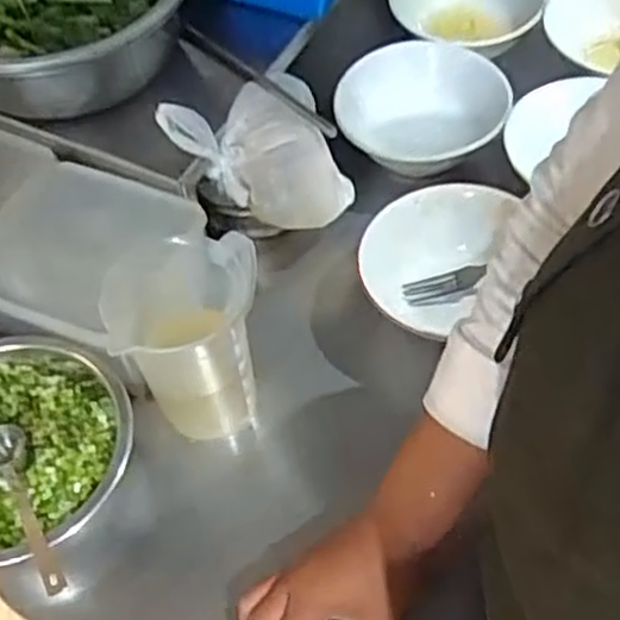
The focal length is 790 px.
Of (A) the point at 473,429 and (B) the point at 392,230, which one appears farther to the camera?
(B) the point at 392,230

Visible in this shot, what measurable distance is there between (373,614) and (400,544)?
0.047 metres

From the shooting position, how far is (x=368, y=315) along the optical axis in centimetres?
67.7

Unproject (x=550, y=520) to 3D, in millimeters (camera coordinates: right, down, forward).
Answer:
(79, 70, 250)

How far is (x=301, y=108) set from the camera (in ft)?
2.171

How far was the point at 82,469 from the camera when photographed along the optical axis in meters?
0.549

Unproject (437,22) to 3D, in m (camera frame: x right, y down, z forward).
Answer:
(0.133, -0.288, 0.870)

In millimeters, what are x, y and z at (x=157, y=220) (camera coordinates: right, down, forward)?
(-115, -63, 624)

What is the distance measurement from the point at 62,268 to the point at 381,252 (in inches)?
9.77

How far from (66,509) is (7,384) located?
0.108m

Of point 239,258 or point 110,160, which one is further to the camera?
point 110,160

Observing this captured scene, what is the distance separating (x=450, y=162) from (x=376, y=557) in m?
0.394

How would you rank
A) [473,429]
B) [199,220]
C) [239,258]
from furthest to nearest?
[199,220], [239,258], [473,429]

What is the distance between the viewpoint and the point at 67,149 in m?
0.670

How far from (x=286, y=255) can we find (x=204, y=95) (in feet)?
0.492

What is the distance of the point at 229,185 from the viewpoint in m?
0.660

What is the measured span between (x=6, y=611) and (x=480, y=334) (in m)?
0.374

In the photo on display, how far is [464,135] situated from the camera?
776mm

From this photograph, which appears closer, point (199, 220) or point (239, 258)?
point (239, 258)

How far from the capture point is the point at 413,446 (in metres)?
0.470

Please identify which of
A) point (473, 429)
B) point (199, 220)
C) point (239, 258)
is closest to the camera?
point (473, 429)

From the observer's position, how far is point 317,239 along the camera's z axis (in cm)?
71.4

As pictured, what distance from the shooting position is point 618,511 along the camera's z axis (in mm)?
215
